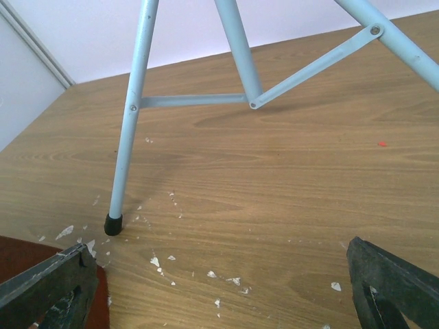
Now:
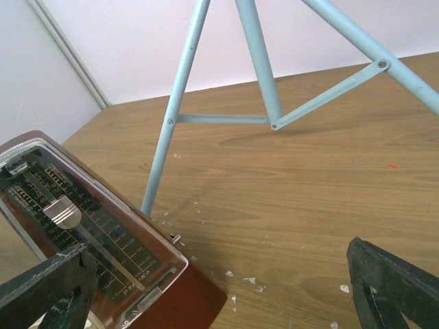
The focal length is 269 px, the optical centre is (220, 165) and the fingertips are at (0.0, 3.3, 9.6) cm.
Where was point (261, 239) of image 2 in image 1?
[244, 233]
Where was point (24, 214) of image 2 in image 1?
out of view
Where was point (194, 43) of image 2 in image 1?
[152, 11]
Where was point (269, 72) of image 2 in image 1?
[244, 43]
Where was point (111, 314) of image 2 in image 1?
out of view
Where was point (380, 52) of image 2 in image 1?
[372, 15]
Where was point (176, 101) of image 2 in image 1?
[137, 83]
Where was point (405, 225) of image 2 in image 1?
[398, 212]
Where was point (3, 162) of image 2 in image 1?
out of view
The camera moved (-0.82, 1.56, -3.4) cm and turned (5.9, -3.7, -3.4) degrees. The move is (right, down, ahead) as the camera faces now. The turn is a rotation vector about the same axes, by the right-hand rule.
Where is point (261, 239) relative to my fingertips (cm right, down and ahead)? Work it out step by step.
Same point in image 1: (244, 233)
Lens distortion: small
Without the rotation = (244, 233) rotated by (-5.9, 3.7, 3.4) degrees = (258, 266)
Shift in y = 266 − 239 = 27 px
Pixels from centre = 266 − 165 = 101 px
Depth = (focal length × move down − pixels from centre × move ahead) ÷ shift = (269 × 1.56 − 101 × (-3.4)) ÷ 27 = (419.64 − (-343.4)) ÷ 27 = 763.04 ÷ 27 = 28.3 cm
Right of the camera = (x − centre x) × depth ÷ focal length = (261 − 220) × 28.3 ÷ 269 = 4.3 cm
Down from the camera = (y − centre y) × depth ÷ focal length = (239 − 165) × 28.3 ÷ 269 = 7.8 cm
From the fingertips = (right, down, depth) − fingertips = (4.3, 7.8, 28.3) − (0.0, 3.3, 9.6) = (4.3, 4.5, 18.7) cm
Would the fingertips close on that exact spot? no
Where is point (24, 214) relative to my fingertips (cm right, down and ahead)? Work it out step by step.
Same point in image 1: out of view, so can't triangulate
Depth by eye ≈ 15.1 cm
Right of the camera ≈ -11.2 cm
Down from the camera ≈ 2.8 cm
From the fingertips = (right, down, depth) − fingertips = (-11.2, 2.8, 15.1) − (0.0, 3.3, 9.6) = (-11.2, -0.5, 5.5) cm
Would the fingertips close on that exact spot? no
